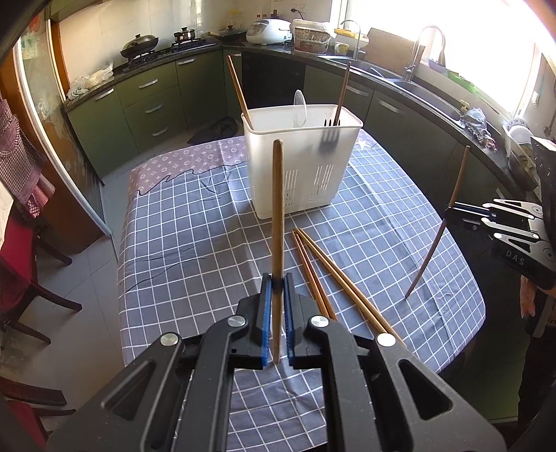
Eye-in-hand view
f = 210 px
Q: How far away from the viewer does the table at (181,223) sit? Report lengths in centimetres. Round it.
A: 32 cm
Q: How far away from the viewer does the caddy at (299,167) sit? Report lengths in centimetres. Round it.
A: 26 cm
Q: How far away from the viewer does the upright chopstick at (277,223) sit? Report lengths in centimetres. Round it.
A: 13 cm
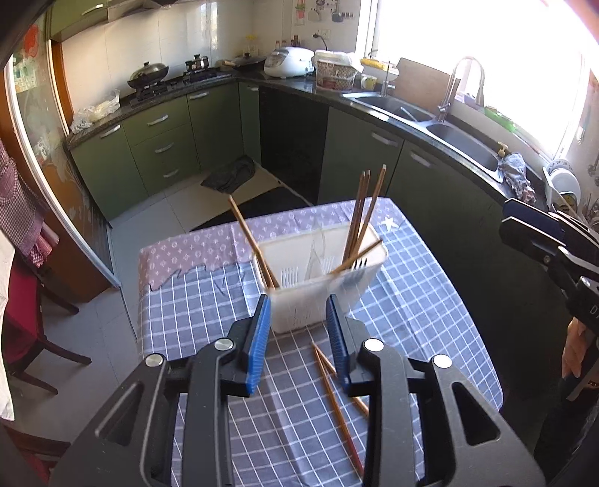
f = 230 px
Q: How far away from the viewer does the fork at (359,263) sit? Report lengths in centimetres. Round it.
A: 24 cm
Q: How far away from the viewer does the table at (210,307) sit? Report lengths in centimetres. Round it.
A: 36 cm
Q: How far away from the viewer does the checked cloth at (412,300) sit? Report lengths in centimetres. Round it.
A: 38 cm
